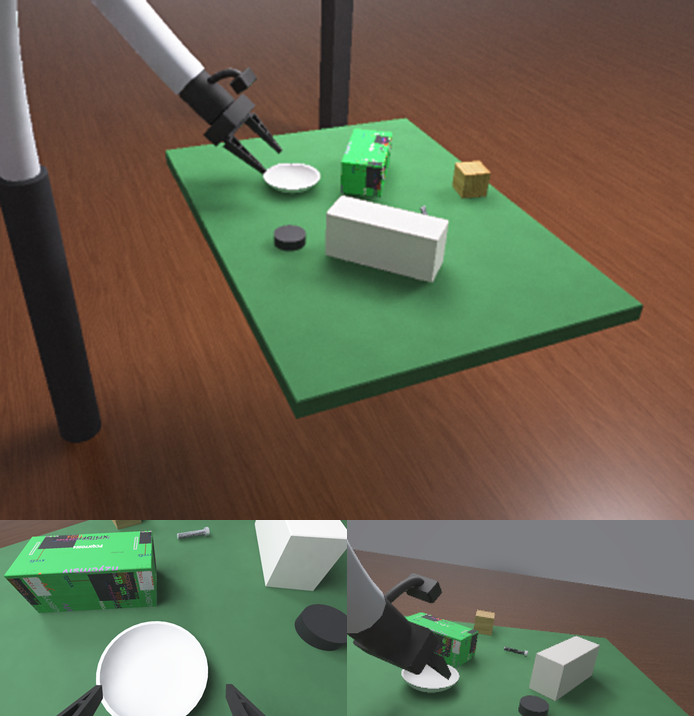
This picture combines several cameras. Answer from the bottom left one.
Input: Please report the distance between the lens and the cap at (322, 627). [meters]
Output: 0.200 meters
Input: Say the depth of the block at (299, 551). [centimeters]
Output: 21.4 centimeters
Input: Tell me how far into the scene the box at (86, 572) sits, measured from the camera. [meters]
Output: 0.195 meters
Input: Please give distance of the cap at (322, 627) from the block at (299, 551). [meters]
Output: 0.088 meters
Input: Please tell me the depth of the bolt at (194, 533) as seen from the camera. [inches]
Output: 13.0 inches
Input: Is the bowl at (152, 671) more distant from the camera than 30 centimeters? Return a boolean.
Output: False
